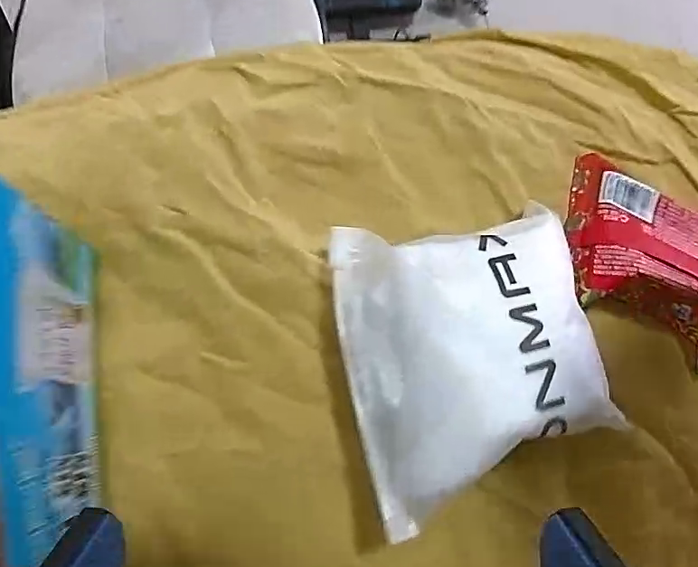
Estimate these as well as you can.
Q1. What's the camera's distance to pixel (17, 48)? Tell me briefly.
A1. The distance between the lens and pixel (17, 48) is 24.3 inches.

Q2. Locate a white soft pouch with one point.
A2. (461, 364)

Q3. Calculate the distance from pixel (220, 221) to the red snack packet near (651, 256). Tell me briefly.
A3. distance from pixel (220, 221) to the red snack packet near (651, 256) is roughly 7.8 inches

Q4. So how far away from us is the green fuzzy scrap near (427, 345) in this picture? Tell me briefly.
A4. I can't answer that: there isn't a green fuzzy scrap in the photo.

